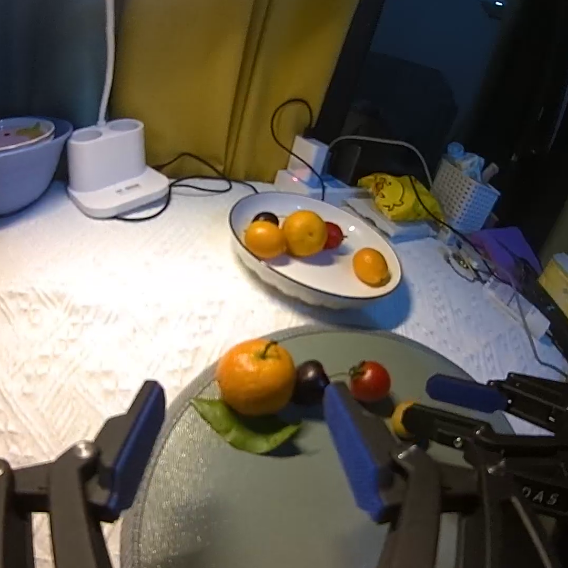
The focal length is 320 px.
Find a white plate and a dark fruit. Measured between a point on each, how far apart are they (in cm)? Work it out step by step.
White plate: at (324, 280), depth ≈ 29.0 cm
Dark fruit: at (313, 379), depth ≈ 18.3 cm
Gap across the image ≈ 7.6 cm
Depth gap = 29.0 − 18.3 = 10.7 cm
Total distance = √(gap across the image² + depth gap²) = √(7.6² + 10.7²) = 13.1 cm
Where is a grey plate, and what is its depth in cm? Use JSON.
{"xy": [249, 553], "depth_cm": 12.4}
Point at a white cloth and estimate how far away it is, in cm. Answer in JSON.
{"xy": [12, 363], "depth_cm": 16.4}
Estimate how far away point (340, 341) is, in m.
0.243
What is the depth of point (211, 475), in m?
0.151
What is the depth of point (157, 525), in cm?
12.5
